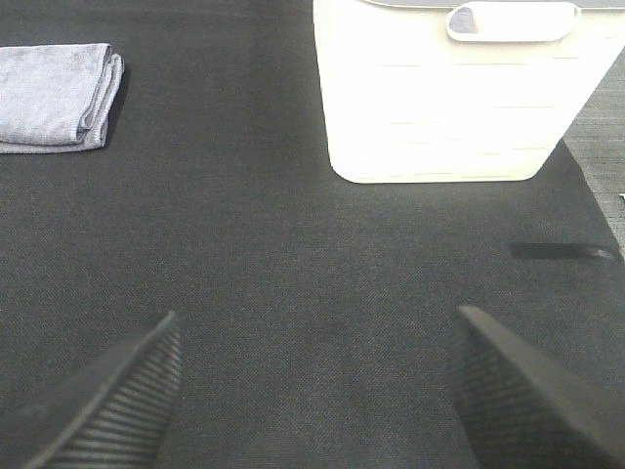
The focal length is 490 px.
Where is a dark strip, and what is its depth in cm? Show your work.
Position in the image: (565, 250)
Edges: (510, 249), (618, 254)
Span in pixels = √((618 − 510)² + (254 − 249)²) = 108 px
Actual span ≈ 9.6 cm
Depth = focal length × actual span / span in pixels = 490 × 9.6 / 108 = 43.6 cm
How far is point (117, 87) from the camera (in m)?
0.55
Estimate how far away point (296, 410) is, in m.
0.35
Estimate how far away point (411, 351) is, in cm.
37.8
